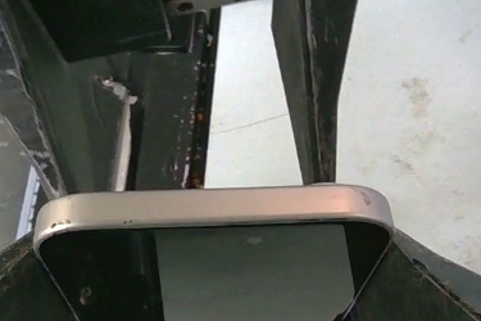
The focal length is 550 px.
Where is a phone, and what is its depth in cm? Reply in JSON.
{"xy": [207, 276], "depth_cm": 11.6}
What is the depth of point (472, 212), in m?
0.402
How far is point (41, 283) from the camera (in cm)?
11.4
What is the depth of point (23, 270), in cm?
10.5
